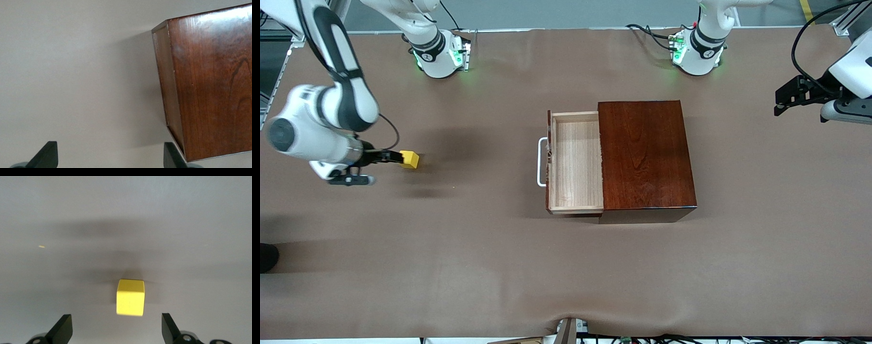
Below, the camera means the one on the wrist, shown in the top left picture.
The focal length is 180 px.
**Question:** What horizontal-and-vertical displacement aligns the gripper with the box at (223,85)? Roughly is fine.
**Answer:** Right 24 cm / up 3 cm.

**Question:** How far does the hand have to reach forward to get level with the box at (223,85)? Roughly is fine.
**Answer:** 25 cm.

